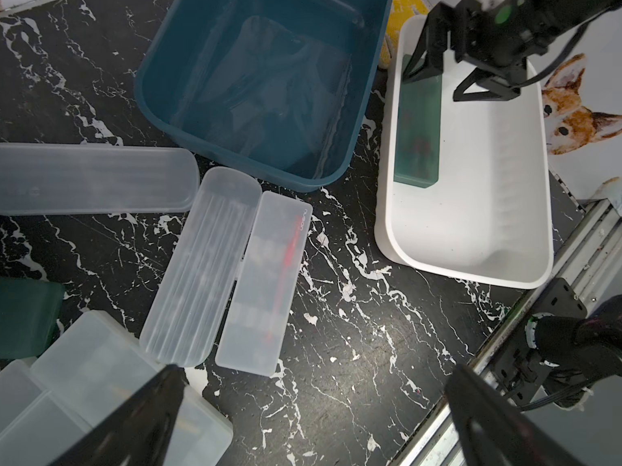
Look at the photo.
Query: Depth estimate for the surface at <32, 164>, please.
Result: About 12.1 inches
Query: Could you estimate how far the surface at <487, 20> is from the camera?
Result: About 10.6 inches
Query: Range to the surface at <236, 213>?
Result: About 13.4 inches
